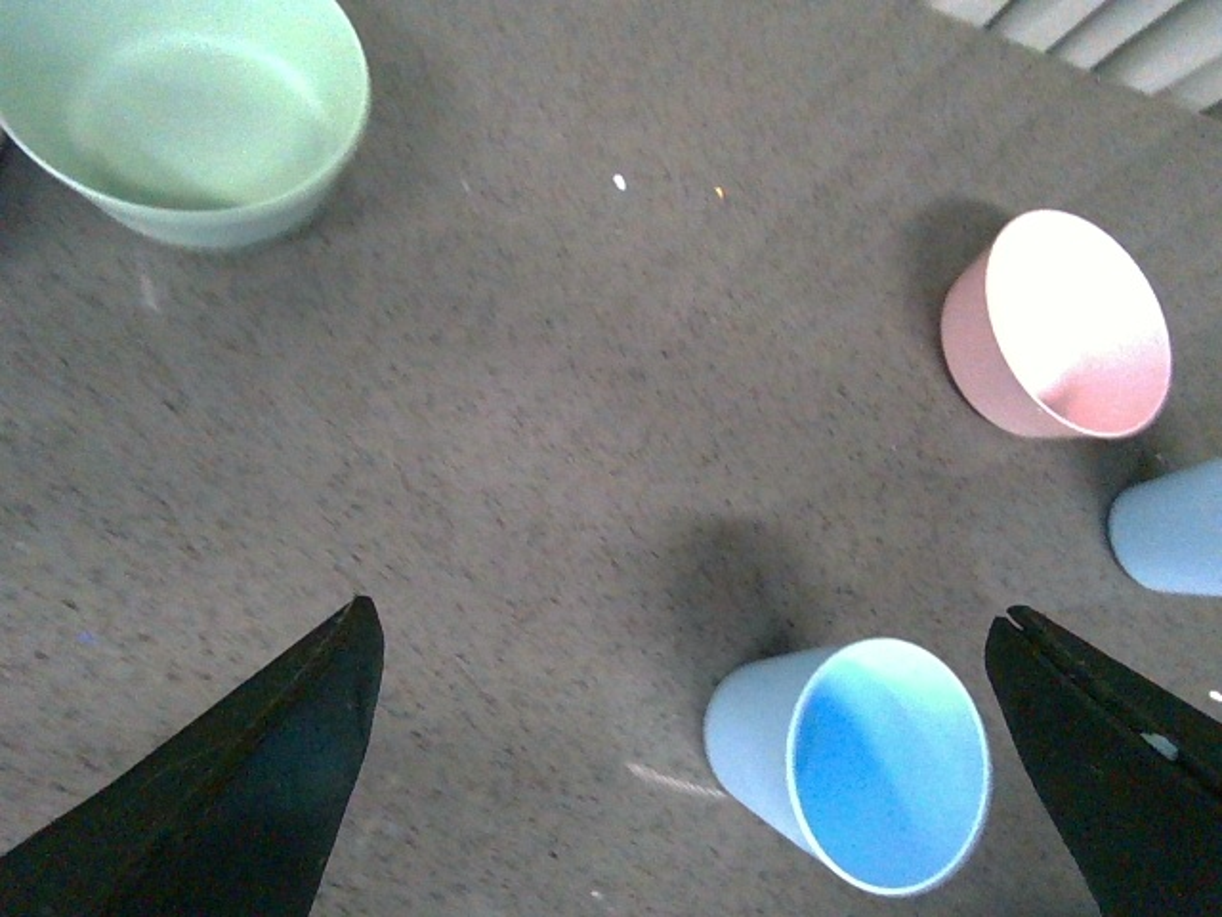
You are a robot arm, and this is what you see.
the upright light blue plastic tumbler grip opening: 8.8 centimetres
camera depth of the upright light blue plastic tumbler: 28.0 centimetres
